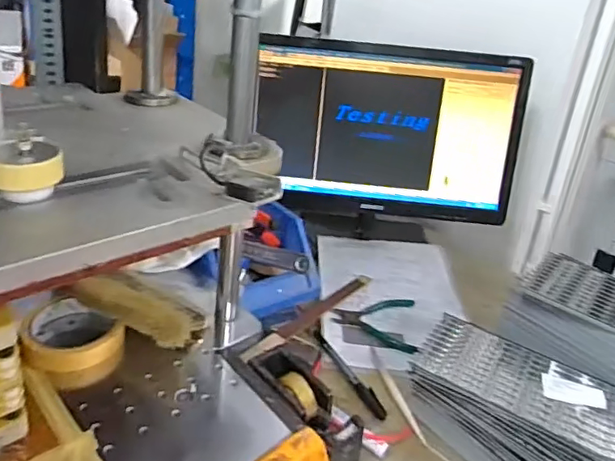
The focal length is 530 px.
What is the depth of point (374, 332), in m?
0.726
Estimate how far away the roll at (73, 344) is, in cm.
51.9
